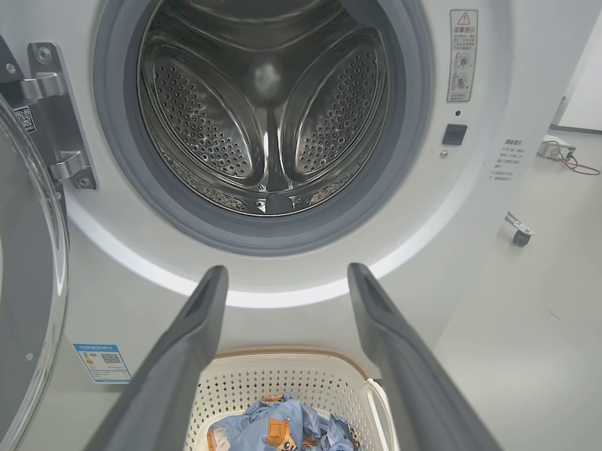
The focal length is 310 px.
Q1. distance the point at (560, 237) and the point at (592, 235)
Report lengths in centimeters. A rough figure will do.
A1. 16

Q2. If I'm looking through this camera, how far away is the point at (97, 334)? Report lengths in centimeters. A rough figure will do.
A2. 42

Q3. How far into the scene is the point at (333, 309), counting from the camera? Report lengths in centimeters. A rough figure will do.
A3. 44

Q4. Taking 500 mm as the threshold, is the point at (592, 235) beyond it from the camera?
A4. yes

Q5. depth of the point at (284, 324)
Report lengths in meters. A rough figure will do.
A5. 0.44

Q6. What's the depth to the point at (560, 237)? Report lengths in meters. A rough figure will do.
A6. 1.14

